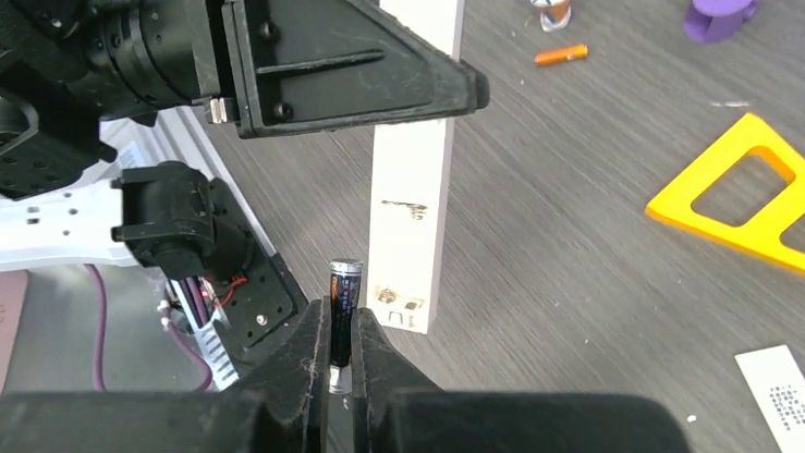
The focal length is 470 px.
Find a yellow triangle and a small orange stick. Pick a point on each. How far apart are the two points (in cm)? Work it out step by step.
Yellow triangle: at (751, 138), depth: about 33.5 cm
Small orange stick: at (571, 53), depth: about 41.5 cm
Difference in the image plane: about 13.3 cm
Depth difference = 41.5 - 33.5 = 8.0 cm
Straight-line distance = sqrt(difference in the image plane^2 + depth difference^2) = sqrt(13.3^2 + 8.0^2) = 15.5 cm
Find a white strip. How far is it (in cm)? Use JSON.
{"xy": [777, 381], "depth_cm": 30.3}
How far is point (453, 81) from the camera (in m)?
0.167
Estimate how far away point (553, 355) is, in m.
0.364
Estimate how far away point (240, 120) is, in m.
0.186
